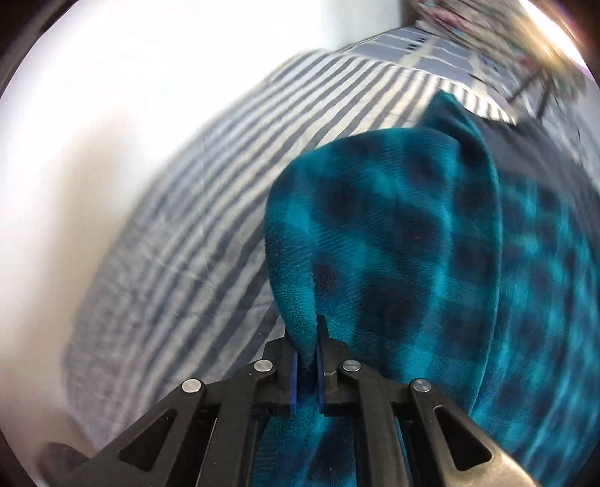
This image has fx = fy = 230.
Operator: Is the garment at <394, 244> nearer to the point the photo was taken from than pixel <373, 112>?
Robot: Yes.
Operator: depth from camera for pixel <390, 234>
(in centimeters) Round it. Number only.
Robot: 15
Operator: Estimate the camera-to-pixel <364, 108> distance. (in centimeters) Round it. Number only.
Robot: 25
